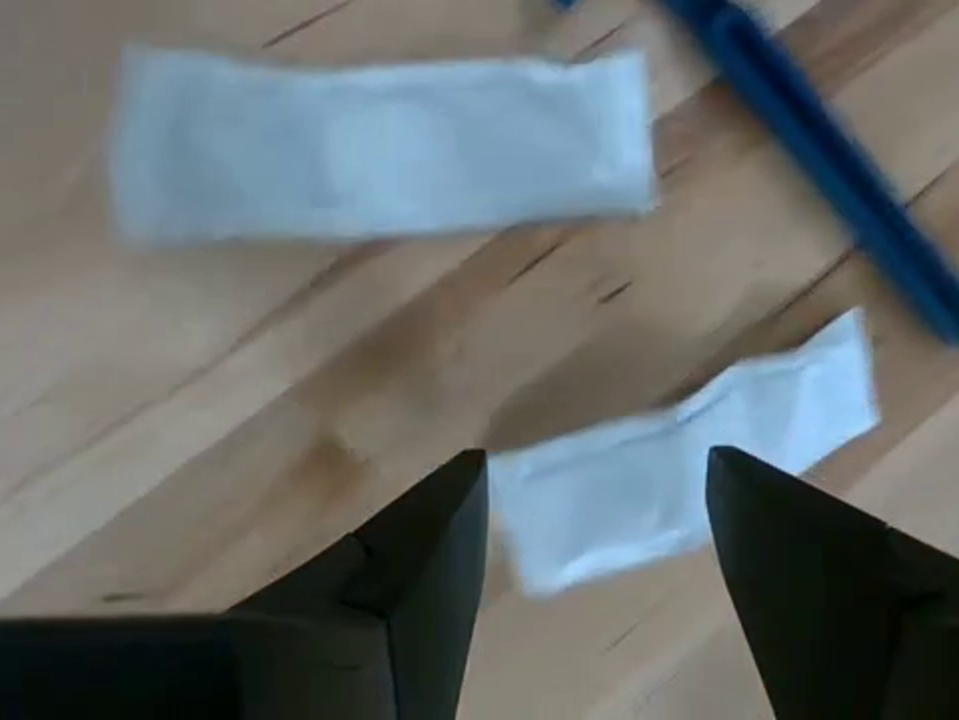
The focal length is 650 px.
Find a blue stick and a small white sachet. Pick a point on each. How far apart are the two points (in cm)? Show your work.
Blue stick: pixel (826, 163), depth ~ 12.1 cm
Small white sachet: pixel (684, 475), depth ~ 12.4 cm
Gap across the image ~ 6.4 cm
Depth gap = 12.4 - 12.1 = 0.3 cm
Distance = sqrt(gap across the image**2 + depth gap**2) = sqrt(6.4**2 + 0.3**2) = 6.4 cm
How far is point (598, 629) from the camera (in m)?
0.129
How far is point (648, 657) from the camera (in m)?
0.133
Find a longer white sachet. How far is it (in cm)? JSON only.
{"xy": [382, 147], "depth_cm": 10.7}
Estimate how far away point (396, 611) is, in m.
0.059
